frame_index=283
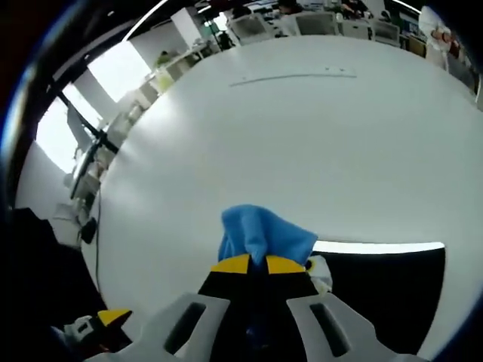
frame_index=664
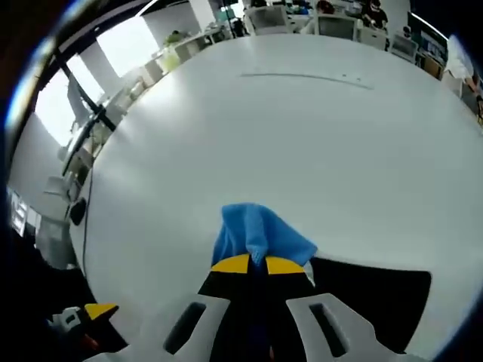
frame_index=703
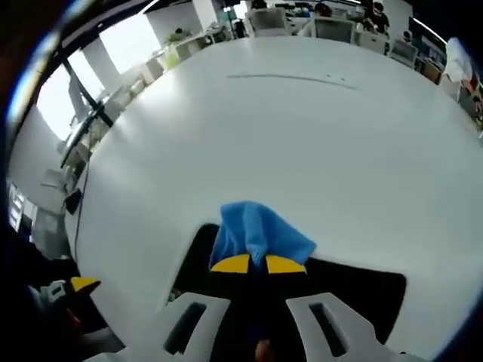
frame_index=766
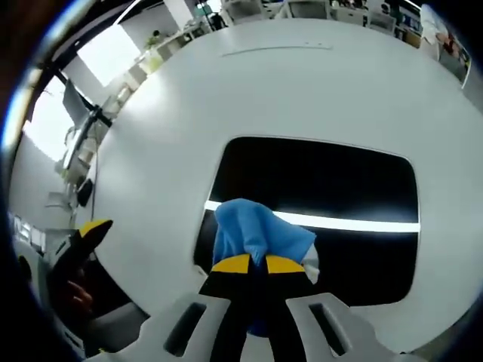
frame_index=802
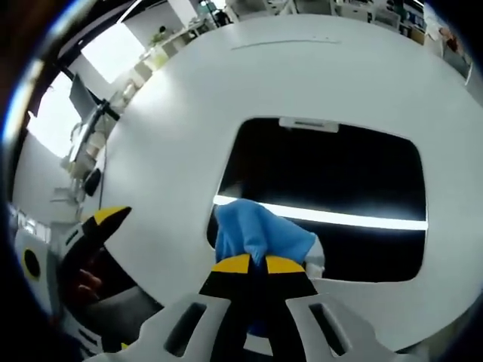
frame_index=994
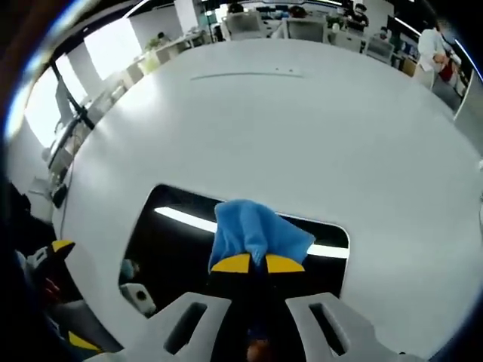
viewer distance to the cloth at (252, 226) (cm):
12
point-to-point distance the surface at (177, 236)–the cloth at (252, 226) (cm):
8
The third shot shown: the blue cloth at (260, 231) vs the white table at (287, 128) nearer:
blue cloth
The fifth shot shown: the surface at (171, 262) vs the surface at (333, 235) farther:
surface at (171, 262)
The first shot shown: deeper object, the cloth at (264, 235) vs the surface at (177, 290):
surface at (177, 290)
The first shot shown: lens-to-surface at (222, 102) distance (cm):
30
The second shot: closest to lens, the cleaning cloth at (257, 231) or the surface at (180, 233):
cleaning cloth at (257, 231)
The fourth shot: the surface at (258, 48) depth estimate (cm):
30
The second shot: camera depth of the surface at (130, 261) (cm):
16
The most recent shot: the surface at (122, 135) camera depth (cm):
27
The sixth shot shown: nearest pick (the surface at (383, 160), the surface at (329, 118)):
surface at (383, 160)
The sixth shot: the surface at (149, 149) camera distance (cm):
22
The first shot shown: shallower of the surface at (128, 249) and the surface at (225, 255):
surface at (225, 255)
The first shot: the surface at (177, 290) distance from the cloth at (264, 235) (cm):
13
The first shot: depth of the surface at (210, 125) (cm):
27
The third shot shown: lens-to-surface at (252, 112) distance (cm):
23
